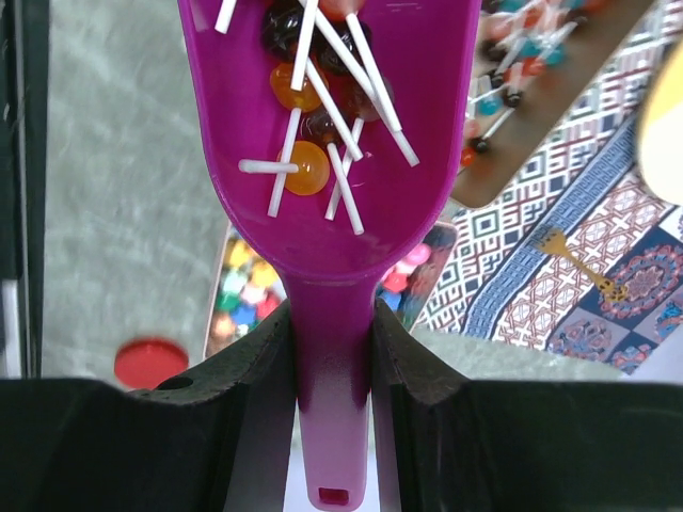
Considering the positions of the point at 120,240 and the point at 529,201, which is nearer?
the point at 120,240

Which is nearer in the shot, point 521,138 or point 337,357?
point 337,357

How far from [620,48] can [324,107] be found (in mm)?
239

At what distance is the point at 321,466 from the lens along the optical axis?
0.13 metres

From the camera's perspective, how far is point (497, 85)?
30.0 centimetres

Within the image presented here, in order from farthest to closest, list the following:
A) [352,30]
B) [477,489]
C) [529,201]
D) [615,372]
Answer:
1. [615,372]
2. [529,201]
3. [352,30]
4. [477,489]

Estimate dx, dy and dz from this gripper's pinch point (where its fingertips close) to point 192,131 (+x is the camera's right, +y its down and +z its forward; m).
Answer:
(-0.102, -0.102, 0.136)

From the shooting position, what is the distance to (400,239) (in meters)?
0.10

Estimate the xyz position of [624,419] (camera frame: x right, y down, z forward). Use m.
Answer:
(0.022, 0.013, 0.032)

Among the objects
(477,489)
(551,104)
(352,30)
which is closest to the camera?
(477,489)

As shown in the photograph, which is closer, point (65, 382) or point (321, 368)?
point (65, 382)

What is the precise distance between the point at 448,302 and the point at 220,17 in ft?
1.24

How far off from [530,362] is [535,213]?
0.23m

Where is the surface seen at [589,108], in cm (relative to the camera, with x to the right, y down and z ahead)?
(19.5, -11.8, 33.7)

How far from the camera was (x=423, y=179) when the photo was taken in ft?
0.34

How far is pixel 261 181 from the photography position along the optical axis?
110 mm

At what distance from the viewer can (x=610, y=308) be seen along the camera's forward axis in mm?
495

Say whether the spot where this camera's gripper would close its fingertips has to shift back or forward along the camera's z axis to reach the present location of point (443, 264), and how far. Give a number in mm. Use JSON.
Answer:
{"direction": "forward", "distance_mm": 191}

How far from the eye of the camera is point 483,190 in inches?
12.15

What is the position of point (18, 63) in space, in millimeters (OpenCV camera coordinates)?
(-193, -112, 243)

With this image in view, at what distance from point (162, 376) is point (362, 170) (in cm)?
35.2

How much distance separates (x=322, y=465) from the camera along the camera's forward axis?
0.13 m

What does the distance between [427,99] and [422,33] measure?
1.4cm

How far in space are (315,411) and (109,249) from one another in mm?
269

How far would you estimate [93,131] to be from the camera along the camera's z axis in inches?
10.72

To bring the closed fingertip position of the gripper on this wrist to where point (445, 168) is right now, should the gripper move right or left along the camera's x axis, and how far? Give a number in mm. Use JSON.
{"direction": "right", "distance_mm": 27}

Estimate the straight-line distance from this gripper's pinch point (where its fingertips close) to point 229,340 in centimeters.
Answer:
25.5
